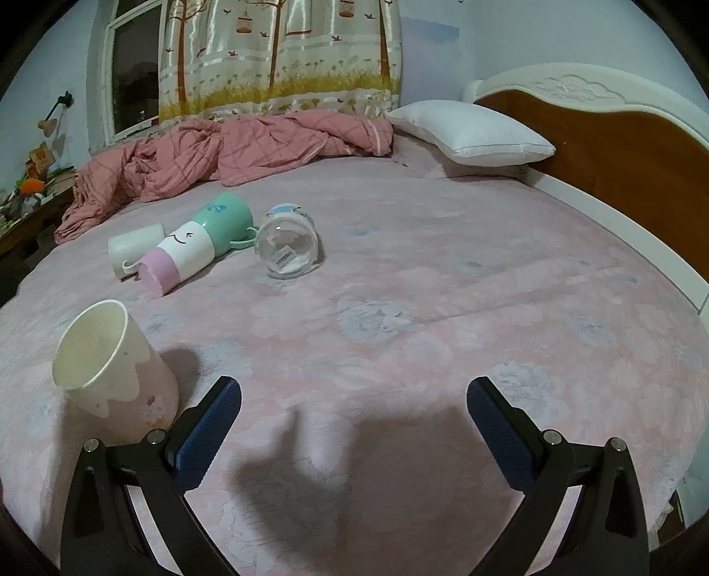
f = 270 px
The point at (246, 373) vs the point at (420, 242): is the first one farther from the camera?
no
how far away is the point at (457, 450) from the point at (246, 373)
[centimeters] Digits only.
17.3
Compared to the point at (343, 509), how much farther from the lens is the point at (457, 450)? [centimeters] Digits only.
2.6
